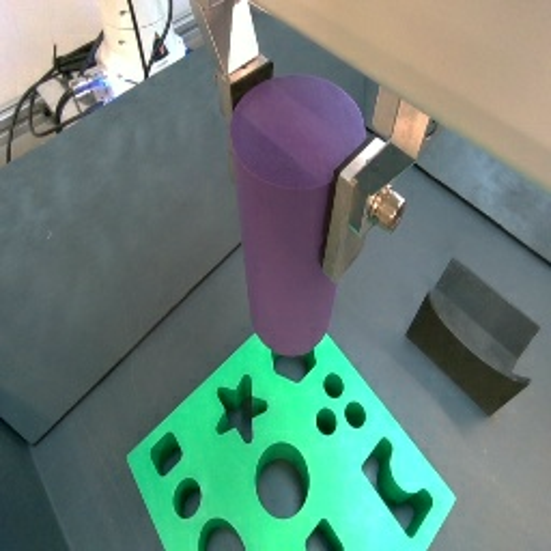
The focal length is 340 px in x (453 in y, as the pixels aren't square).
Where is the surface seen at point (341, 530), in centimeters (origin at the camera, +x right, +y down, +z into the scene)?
(6.6, 17.4, 30.7)

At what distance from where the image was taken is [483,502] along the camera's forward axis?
0.363 meters

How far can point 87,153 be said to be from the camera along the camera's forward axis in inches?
15.28

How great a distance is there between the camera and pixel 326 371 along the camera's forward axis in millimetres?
376

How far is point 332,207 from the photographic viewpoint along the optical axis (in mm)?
120

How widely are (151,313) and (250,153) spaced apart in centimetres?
36.8

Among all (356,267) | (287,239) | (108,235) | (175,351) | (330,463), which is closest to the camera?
(287,239)

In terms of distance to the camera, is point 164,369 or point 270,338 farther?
point 164,369

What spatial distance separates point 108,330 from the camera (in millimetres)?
417

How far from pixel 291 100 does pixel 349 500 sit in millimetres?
291

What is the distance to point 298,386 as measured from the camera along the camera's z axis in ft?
1.210

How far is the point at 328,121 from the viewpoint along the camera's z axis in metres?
0.123

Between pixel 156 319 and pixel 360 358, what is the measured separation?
273 millimetres

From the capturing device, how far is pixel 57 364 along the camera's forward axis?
385 mm

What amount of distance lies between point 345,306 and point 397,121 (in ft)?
1.269

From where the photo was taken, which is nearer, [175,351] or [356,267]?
[175,351]

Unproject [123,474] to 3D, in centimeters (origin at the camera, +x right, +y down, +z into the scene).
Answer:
(-16.2, 16.4, 37.2)

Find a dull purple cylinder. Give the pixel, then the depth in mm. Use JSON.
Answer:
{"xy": [280, 237], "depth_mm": 126}

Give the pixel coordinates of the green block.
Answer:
(173,463)
